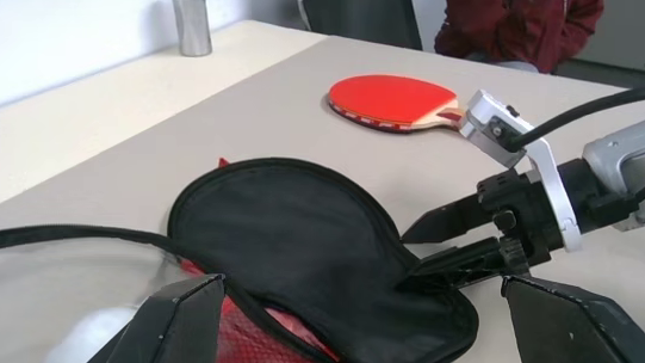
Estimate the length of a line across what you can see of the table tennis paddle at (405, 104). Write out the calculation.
True size: about 16.6 cm
Edge pixels: (328, 98), (458, 109)
Size in the image = sqrt((458 - 328)^2 + (109 - 98)^2) = 130 px
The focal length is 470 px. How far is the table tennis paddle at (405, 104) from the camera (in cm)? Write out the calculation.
Distance from the camera = focal length * true size / size in the image = 470 * 16.6 / 130 = 60.0 cm
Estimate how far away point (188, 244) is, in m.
0.369
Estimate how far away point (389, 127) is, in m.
0.558
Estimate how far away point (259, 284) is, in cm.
34.3
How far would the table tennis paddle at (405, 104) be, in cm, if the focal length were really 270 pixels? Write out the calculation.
Distance from the camera = focal length * true size / size in the image = 270 * 16.6 / 130 = 34.5 cm
